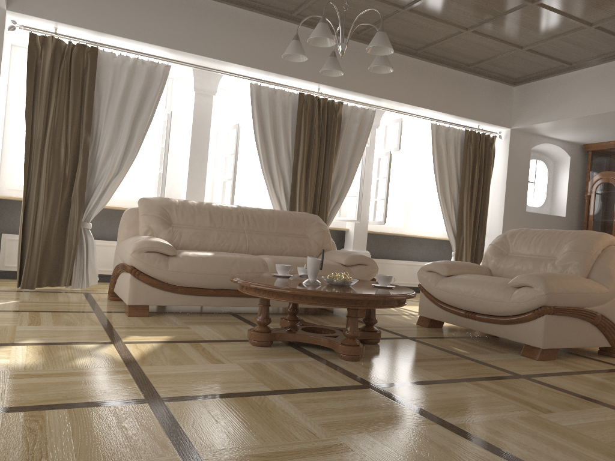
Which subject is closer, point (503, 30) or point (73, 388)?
point (73, 388)

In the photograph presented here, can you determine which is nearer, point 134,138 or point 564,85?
point 134,138

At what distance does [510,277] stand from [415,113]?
2.96 m

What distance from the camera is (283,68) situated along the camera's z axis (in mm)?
5495

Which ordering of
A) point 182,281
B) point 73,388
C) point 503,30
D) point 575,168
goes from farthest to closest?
point 575,168, point 503,30, point 182,281, point 73,388

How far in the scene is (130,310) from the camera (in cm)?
374

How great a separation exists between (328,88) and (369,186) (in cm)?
140

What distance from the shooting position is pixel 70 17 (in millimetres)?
4573

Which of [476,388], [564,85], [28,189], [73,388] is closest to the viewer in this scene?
[73,388]

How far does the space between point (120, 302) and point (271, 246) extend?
1.35 m

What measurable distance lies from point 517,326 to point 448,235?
3.34 meters

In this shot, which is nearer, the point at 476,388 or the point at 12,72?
the point at 476,388

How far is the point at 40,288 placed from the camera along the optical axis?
474cm

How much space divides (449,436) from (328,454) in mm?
511

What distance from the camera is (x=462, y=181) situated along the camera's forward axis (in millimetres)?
6806

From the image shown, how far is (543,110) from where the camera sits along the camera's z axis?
21.5 feet

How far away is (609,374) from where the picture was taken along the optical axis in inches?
126

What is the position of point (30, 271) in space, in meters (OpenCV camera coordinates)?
(-2.38, 0.35, 4.57)

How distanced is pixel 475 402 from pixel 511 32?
14.1 feet

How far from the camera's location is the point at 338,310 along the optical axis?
16.4 feet

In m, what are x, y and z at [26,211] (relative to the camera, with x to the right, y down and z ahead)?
(-2.43, -0.16, 4.61)

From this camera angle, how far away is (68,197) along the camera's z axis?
4.78 meters

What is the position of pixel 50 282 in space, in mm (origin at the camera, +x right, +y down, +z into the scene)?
(-2294, 463, 4748)
